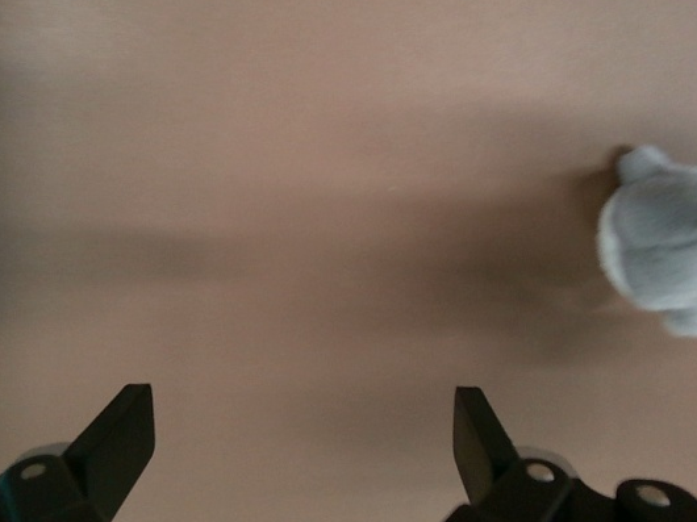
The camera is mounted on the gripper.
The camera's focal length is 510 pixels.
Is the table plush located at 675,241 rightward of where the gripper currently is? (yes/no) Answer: yes
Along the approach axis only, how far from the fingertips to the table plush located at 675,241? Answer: 10.6 cm
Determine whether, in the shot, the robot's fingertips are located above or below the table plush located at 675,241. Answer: below
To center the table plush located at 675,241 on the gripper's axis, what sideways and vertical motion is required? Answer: 18.9 cm right, 4.3 cm up
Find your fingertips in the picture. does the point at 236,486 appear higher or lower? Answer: lower
